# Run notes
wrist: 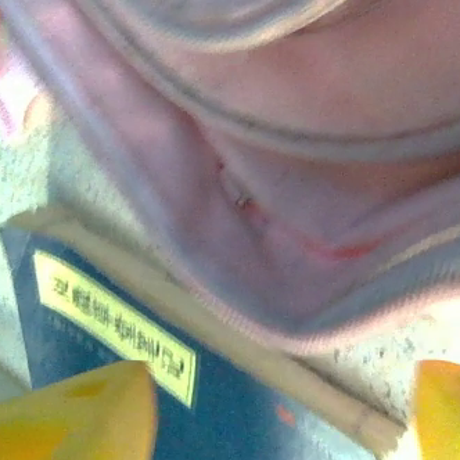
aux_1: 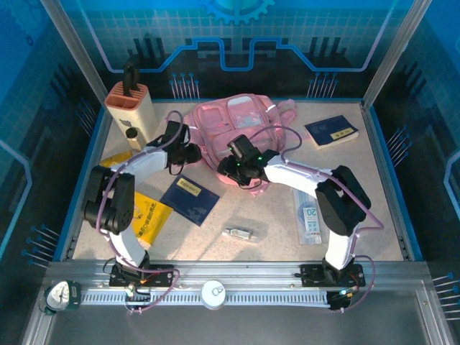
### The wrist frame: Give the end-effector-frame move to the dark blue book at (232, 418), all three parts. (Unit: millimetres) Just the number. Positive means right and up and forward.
[-18, -98, +78]

